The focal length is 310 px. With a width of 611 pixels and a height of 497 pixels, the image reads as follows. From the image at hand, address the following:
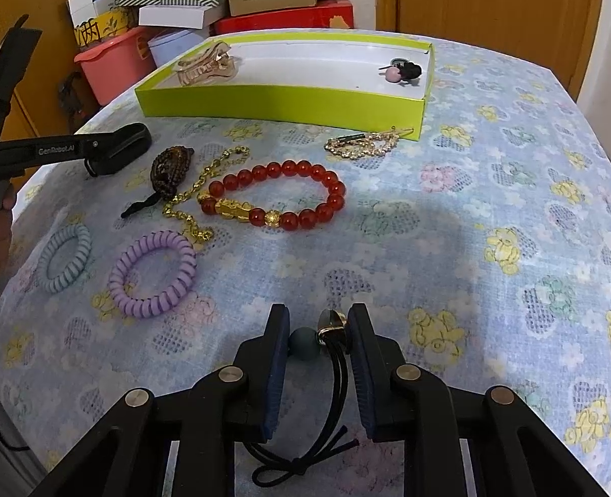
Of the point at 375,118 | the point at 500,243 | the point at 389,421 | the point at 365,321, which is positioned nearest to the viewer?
the point at 389,421

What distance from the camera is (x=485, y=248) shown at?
0.143 meters

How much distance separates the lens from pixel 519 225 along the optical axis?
14.9 centimetres

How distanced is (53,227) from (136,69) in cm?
79.5

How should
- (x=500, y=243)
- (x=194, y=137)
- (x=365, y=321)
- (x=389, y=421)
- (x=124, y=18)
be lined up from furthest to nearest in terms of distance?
(x=124, y=18) > (x=194, y=137) > (x=500, y=243) > (x=365, y=321) > (x=389, y=421)

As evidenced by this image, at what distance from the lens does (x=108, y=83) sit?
708mm

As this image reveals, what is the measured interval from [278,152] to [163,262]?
106mm

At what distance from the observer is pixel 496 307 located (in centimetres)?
12.4

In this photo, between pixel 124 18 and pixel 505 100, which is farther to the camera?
pixel 124 18

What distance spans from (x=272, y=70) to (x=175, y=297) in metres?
0.275

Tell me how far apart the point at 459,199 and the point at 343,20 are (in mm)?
802

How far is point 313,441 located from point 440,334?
68 millimetres

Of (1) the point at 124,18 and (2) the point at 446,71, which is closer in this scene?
(2) the point at 446,71

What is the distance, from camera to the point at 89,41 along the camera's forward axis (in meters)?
0.600

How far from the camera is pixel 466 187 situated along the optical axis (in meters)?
0.170

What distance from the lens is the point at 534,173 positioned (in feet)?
0.567

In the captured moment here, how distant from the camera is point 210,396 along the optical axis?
2.65 inches

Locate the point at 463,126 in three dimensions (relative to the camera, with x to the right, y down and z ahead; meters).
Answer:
(0.125, -0.096, 0.211)

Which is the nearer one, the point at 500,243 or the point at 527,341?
the point at 527,341

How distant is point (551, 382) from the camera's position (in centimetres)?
9.7

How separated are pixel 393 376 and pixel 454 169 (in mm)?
155

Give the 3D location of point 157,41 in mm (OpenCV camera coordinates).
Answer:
(-415, -562, 645)

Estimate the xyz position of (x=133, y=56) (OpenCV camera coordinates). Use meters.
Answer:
(-0.511, -0.554, 0.683)
